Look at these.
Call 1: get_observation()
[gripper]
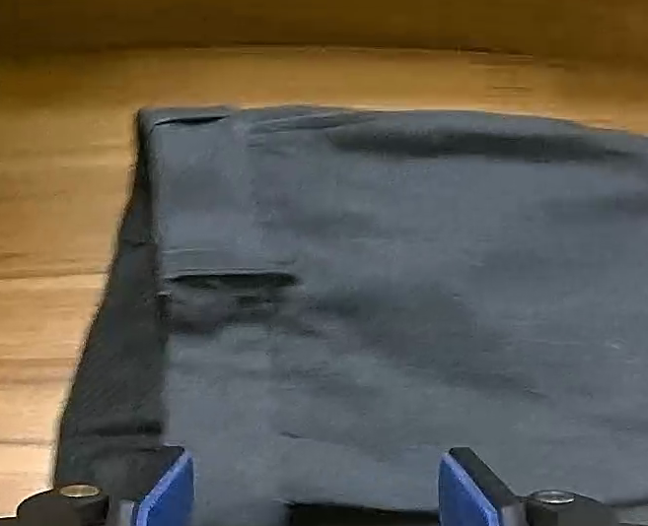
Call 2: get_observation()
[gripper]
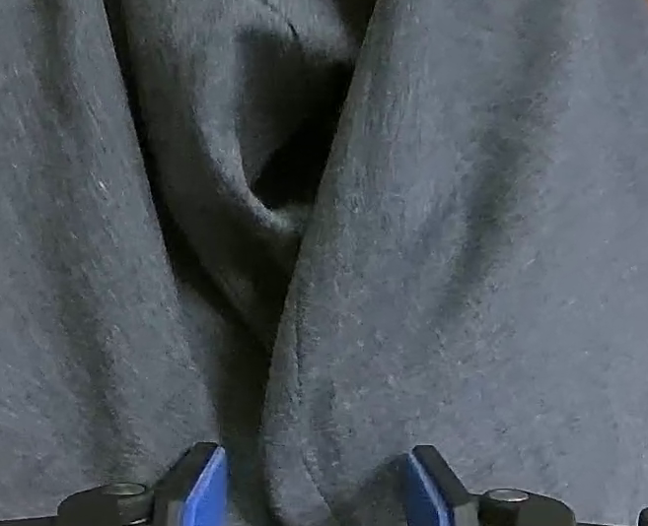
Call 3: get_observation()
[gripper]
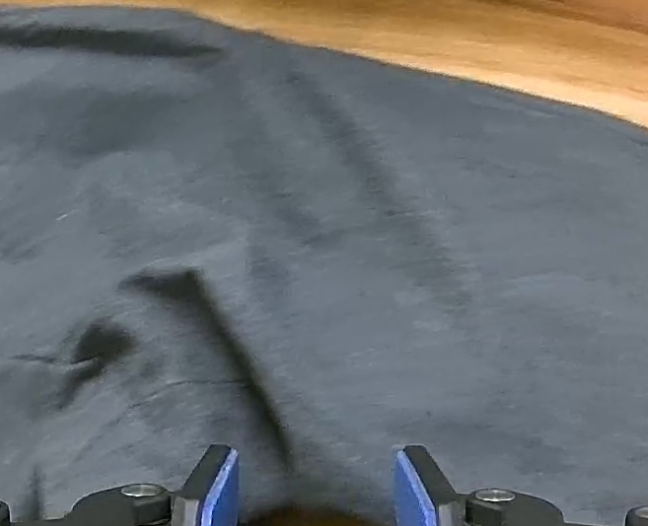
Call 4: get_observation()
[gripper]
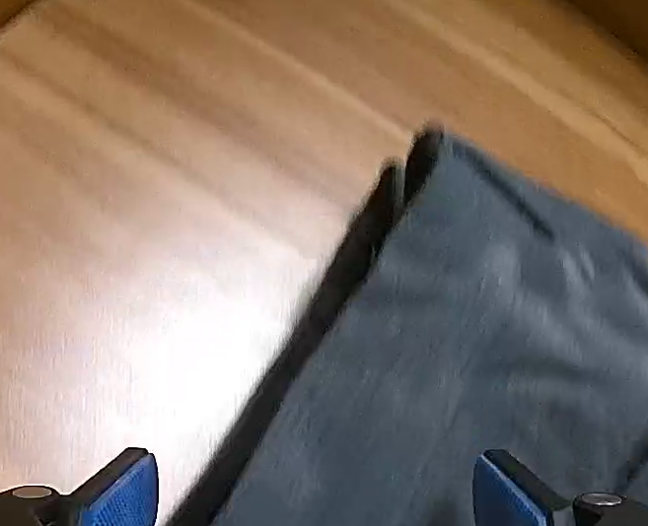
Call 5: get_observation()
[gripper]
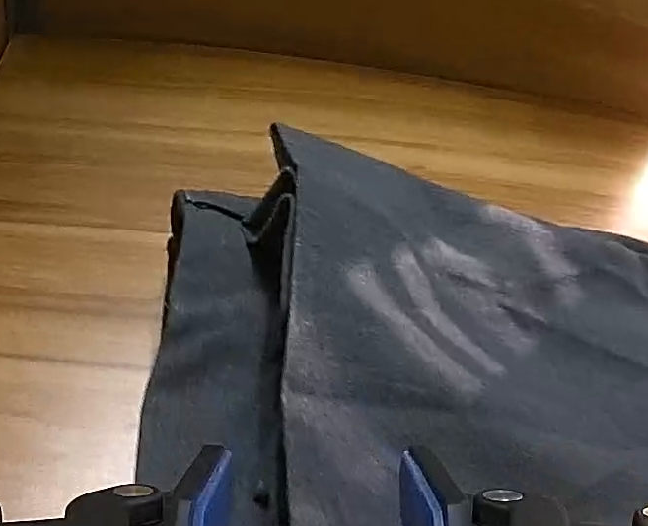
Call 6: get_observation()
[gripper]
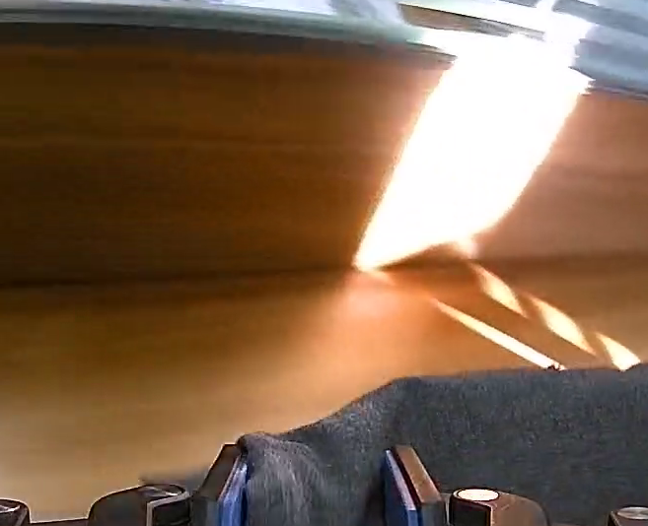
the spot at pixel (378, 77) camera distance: 293 mm.
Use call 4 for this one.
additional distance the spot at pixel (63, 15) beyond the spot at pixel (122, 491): 126 mm.
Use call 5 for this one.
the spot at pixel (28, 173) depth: 358 mm.
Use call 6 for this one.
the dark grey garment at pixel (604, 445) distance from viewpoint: 167 mm.
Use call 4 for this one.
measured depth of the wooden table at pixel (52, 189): 204 mm.
